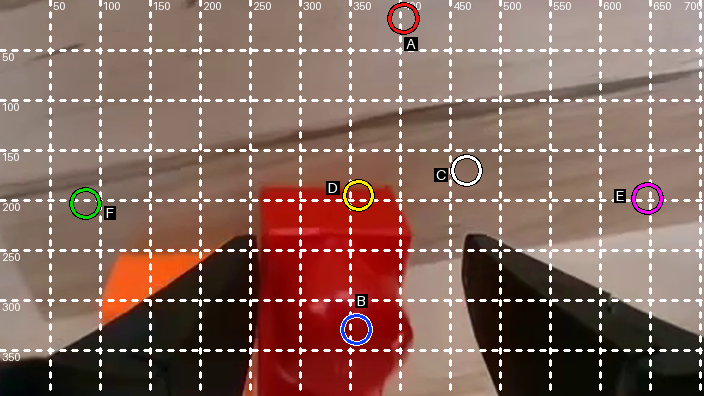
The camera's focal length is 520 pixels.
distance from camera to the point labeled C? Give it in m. 0.126 m
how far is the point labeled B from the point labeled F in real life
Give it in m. 0.068 m
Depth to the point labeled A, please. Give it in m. 0.105 m
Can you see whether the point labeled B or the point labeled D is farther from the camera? the point labeled D
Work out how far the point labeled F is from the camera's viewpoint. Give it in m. 0.115 m
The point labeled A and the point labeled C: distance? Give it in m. 0.040 m
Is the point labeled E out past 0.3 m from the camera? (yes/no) no
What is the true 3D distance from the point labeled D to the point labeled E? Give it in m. 0.078 m
